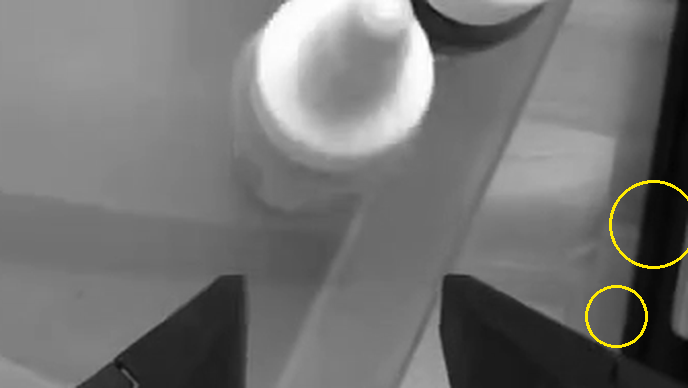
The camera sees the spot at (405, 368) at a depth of 20.9 centimetres.
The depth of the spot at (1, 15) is 18.1 centimetres.
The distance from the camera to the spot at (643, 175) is 22.1 centimetres.
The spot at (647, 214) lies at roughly 22.0 centimetres from the camera.
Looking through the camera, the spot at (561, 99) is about 21.4 centimetres away.
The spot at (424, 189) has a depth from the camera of 20.7 centimetres.
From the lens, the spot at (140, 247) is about 19.2 centimetres away.
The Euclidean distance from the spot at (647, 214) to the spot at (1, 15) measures 20.5 centimetres.
